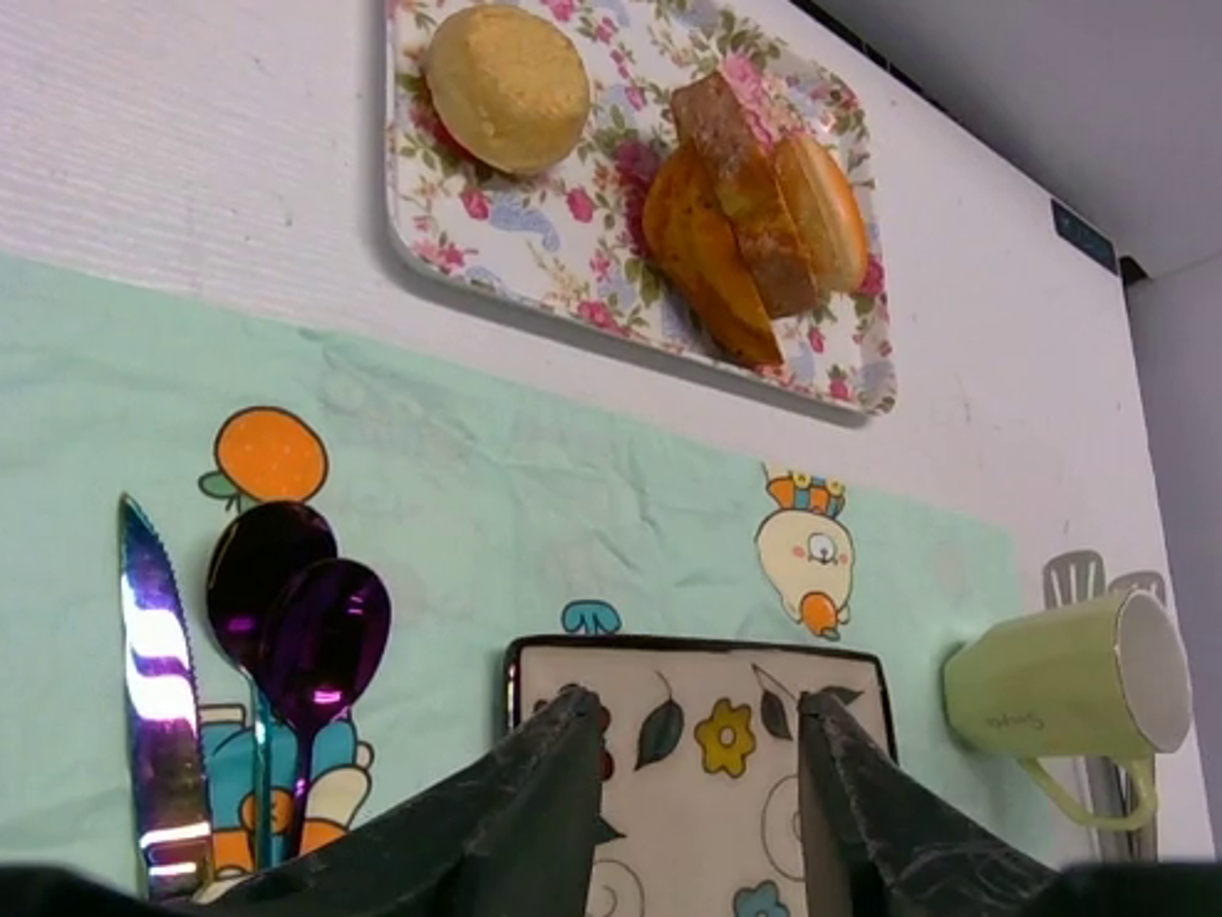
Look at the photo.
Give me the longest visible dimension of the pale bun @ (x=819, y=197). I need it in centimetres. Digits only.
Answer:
7.1
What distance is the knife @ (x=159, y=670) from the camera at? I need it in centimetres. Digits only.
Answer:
28.6
